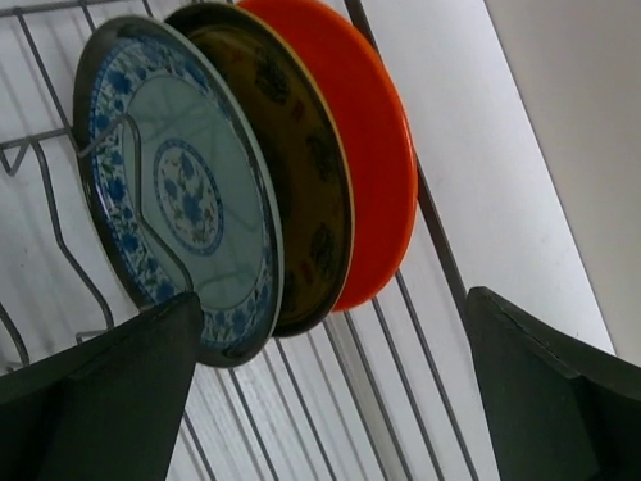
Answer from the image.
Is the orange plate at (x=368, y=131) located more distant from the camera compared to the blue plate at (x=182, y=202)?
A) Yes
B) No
B)

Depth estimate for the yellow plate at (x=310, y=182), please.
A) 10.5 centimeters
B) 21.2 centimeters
B)

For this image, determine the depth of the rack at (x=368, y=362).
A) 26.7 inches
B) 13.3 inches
B)

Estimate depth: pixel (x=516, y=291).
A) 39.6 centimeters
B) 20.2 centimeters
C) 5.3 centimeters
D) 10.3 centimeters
A)

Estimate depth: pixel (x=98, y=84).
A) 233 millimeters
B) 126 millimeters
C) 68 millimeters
A)

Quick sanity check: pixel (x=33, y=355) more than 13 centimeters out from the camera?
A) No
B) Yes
B)

